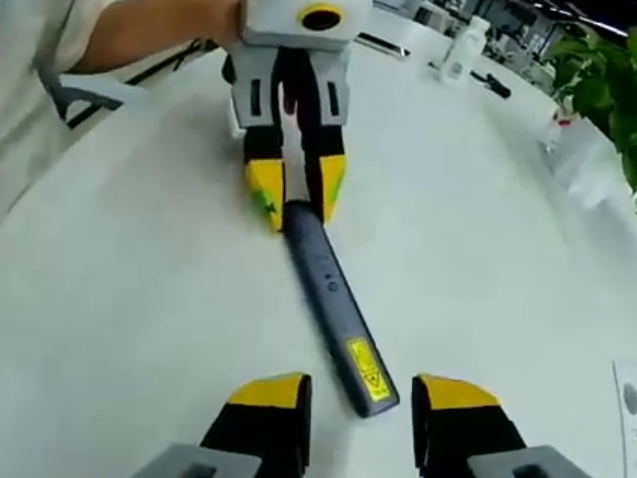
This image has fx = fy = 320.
1. Is pixel 248,118 nearer the camera than pixel 163,119 is? True or false?
true
2. How far away does pixel 317,474 sit from the point where this was shot?
12.4 centimeters
3. Guess how far pixel 518,157 is from the lens.
44.4 centimeters
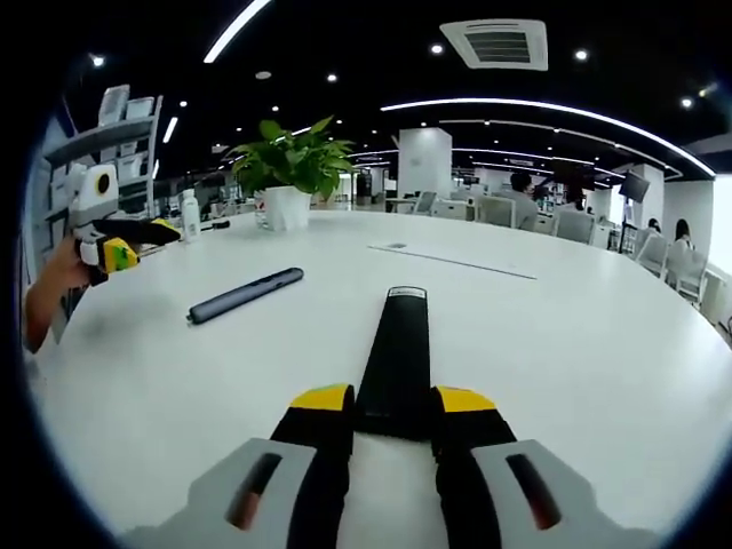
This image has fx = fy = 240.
4. Is pixel 436,462 nearer the camera than pixel 288,355 is? True or false?
true
5. How far away does pixel 511,396 sit from the point where this was shot?
11.6 centimeters
6. Guess how far pixel 278,252 is from the lens.
42.1 centimeters
